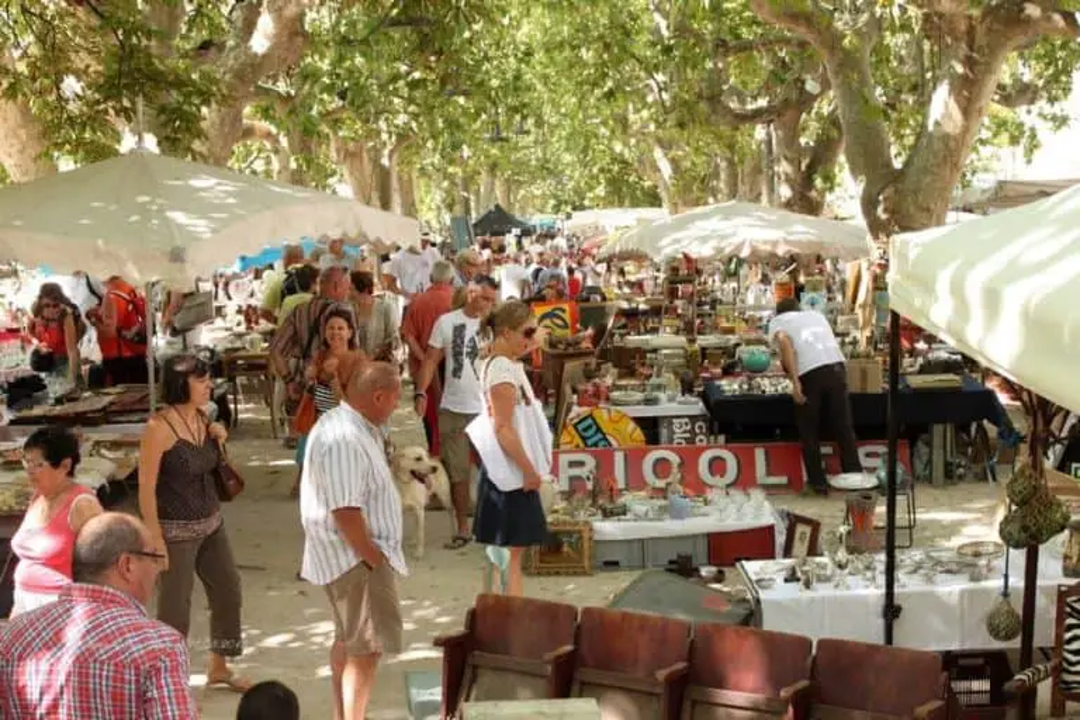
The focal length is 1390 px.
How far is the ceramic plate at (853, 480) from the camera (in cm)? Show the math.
Edge pixels: (828, 482), (878, 480)
Physical span ~ 37.2 cm
Span in the image = sqrt((878 - 828)**2 + (482 - 480)**2) = 50 px
Depth = focal length * physical span / span in the image = 1390 * 37.2 / 50 = 1034.2 cm
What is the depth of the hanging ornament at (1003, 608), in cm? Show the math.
Edge pixels: (1005, 546), (1005, 642)
Physical span ~ 40.4 cm
Span in the image = 642 - 546 = 96 px
Depth = focal length * physical span / span in the image = 1390 * 40.4 / 96 = 585.0 cm
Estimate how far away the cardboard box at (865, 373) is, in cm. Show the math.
Edge pixels: (846, 375), (883, 375)
Physical span ~ 30.0 cm
Span in the image = 883 - 846 = 37 px
Depth = focal length * physical span / span in the image = 1390 * 30.0 / 37 = 1127.0 cm
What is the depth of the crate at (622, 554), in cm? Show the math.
Edge pixels: (593, 554), (644, 554)
Physical span ~ 31.8 cm
Span in the image = 644 - 593 = 51 px
Depth = focal length * physical span / span in the image = 1390 * 31.8 / 51 = 866.7 cm
